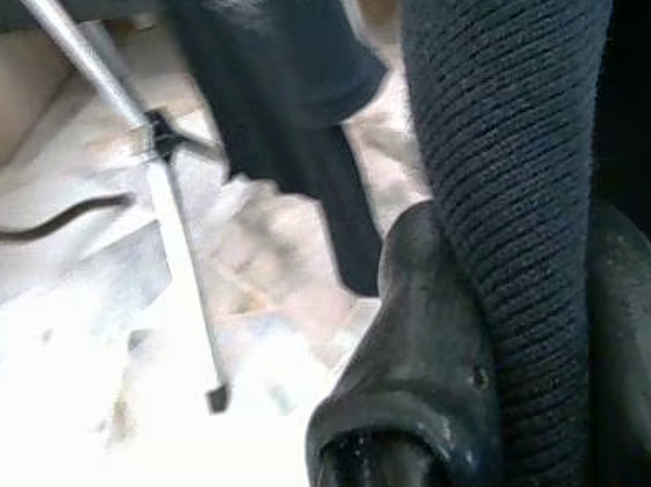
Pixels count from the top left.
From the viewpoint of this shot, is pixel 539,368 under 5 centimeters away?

No

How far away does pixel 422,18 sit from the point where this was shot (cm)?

Roughly 7 centimeters

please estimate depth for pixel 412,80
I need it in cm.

Roughly 7 centimeters

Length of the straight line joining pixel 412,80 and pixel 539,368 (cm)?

Roughly 3 centimeters

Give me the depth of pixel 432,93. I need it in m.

Roughly 0.07 meters

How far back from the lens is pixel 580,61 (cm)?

Roughly 6 centimeters

